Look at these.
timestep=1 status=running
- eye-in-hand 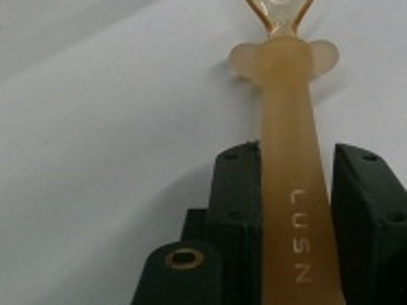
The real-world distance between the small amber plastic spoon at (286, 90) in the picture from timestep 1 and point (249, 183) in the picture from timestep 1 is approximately 25 mm.
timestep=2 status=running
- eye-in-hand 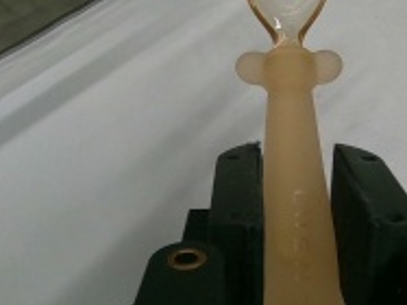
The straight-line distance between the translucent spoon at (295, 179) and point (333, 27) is 129 mm.
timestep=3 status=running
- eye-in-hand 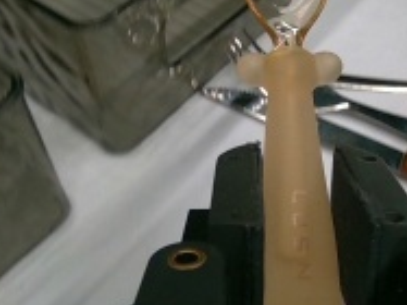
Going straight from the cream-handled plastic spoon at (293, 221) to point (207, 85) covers 177 mm.
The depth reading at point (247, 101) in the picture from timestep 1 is 127 mm.
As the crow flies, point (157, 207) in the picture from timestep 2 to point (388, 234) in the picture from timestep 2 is 100 mm.
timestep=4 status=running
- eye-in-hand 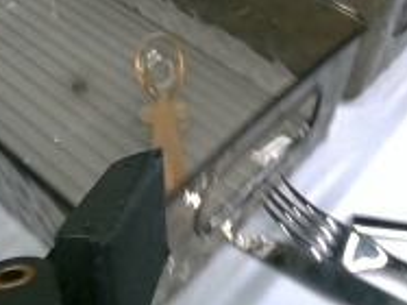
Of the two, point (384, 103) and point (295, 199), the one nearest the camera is point (295, 199).
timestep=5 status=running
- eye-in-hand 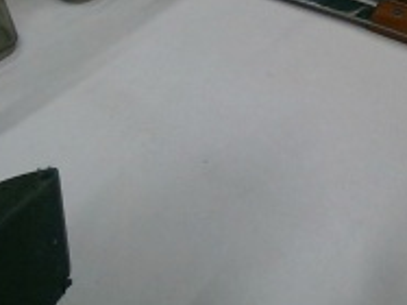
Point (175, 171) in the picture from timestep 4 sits 243 mm from the camera.
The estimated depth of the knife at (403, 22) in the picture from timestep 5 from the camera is 204 mm.
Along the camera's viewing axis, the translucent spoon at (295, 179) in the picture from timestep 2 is 89 mm out.
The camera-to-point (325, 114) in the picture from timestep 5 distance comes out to 182 mm.
